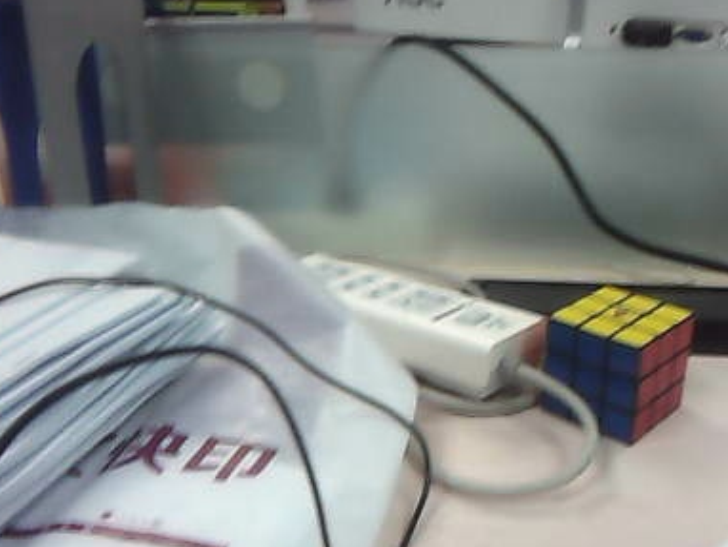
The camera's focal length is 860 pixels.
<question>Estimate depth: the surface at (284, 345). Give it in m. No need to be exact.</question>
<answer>0.44</answer>
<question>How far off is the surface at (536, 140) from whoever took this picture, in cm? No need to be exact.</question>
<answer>65</answer>
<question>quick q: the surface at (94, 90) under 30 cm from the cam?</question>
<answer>nope</answer>
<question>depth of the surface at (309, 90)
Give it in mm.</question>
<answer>653</answer>
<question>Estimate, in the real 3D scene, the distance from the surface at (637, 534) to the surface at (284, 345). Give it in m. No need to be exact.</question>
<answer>0.19</answer>
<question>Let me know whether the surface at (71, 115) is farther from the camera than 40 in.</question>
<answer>nope</answer>
